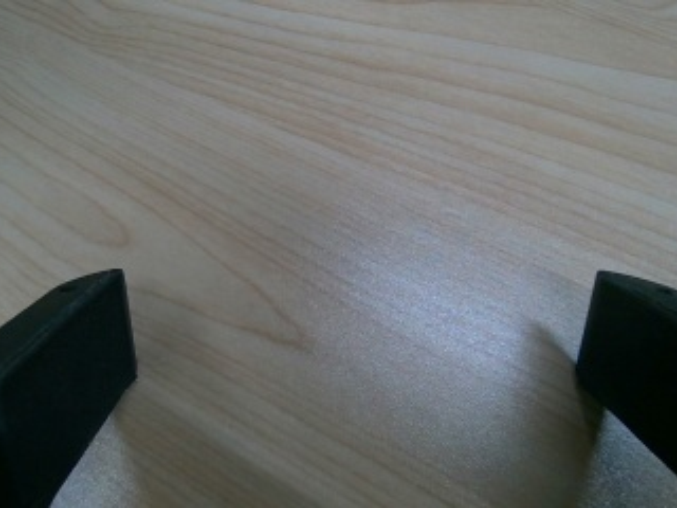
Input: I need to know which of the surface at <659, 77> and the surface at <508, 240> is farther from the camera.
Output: The surface at <659, 77>.
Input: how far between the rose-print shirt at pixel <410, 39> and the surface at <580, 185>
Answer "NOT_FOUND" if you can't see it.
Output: NOT_FOUND
